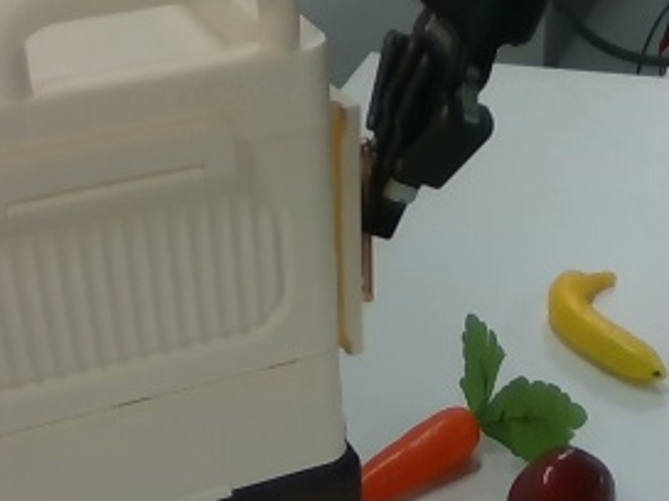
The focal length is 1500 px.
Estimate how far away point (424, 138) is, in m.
0.785
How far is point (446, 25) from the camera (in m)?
0.795
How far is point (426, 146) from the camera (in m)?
0.781
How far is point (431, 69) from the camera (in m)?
0.792
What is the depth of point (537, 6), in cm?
77.1
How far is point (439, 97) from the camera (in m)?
0.789
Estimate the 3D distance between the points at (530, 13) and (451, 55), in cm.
4.5
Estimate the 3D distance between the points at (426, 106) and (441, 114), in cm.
2.9
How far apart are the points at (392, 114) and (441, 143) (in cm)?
6.3
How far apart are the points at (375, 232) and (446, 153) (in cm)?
7.8
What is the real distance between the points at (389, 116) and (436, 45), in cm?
5.2
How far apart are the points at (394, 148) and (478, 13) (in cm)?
9.0
